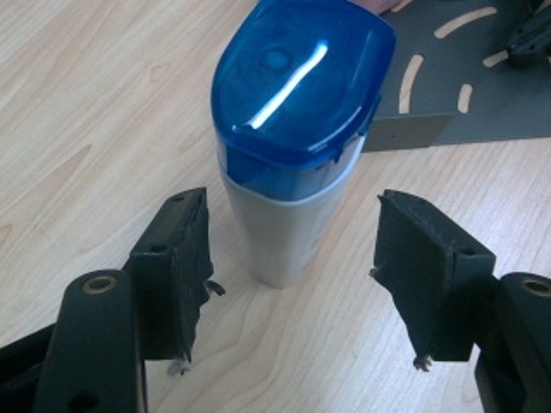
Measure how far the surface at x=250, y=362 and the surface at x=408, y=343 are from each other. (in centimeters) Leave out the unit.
8.9
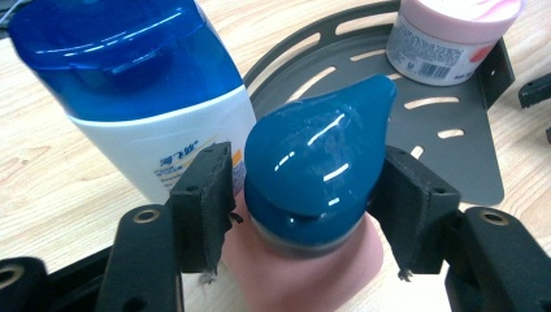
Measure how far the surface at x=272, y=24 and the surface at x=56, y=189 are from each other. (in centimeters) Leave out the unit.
28.0
